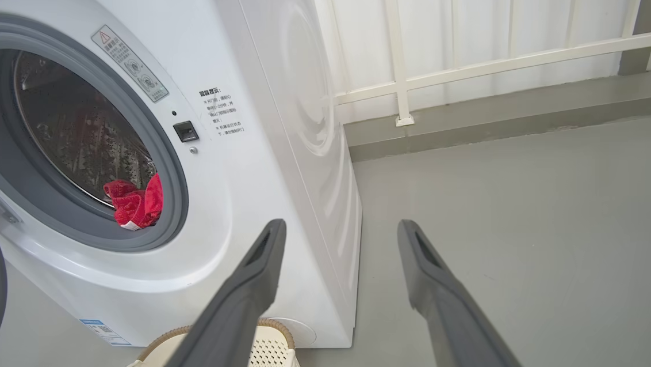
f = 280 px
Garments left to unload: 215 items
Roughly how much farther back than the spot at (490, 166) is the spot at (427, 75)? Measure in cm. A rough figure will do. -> 15 cm
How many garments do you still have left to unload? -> There are 215 items left to unload.
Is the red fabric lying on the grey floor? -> No, the red fabric is at the opening of the washing machine's drum.
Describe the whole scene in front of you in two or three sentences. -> A white front-loading washing machine stands on a grey floor, with some red fabric at the opening of its drum. A light-coloured basket sits at the bottom of the view, and two dark gripper fingers reach in from the lower edge. Behind, a white railing runs along a low grey ledge.
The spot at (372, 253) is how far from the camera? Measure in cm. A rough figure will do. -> 70 cm
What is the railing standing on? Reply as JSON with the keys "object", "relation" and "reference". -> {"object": "white railing", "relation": "on", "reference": "low grey ledge"}
